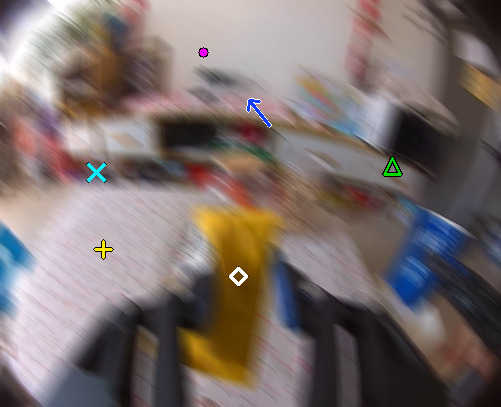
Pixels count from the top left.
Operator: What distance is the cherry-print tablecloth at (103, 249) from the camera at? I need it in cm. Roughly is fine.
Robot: Approximately 29 cm.
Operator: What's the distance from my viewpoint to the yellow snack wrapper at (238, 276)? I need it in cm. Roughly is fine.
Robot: Approximately 11 cm.
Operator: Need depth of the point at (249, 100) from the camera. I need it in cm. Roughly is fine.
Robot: Approximately 84 cm.
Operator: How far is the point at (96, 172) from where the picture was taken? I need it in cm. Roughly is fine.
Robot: Approximately 85 cm.
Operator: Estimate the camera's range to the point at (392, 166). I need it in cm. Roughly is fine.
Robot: Approximately 82 cm.
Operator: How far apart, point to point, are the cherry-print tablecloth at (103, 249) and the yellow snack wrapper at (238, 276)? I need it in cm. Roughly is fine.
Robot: Approximately 33 cm.
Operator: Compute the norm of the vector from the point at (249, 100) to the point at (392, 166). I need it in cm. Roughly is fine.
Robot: Approximately 84 cm.
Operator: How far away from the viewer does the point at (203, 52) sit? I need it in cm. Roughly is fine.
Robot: Approximately 78 cm.
